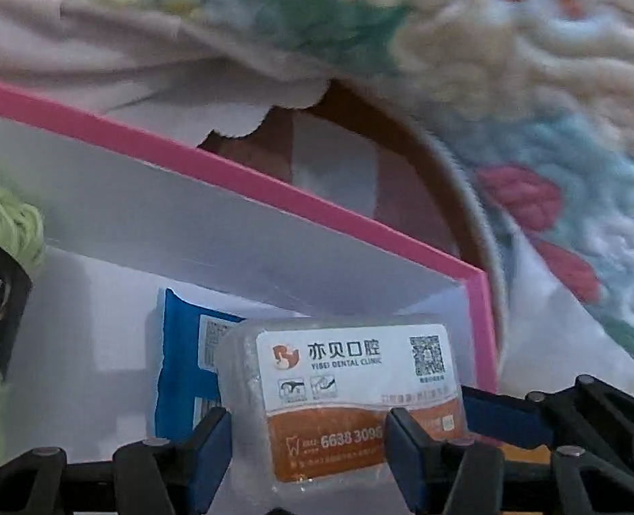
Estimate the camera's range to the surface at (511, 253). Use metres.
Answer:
0.26 metres
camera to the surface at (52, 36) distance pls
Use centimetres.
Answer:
19 centimetres
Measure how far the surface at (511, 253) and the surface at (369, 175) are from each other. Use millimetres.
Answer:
90 millimetres
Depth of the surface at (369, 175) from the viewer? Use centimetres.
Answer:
28 centimetres
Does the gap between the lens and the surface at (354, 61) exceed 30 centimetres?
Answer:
No
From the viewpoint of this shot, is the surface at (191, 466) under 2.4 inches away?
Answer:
No
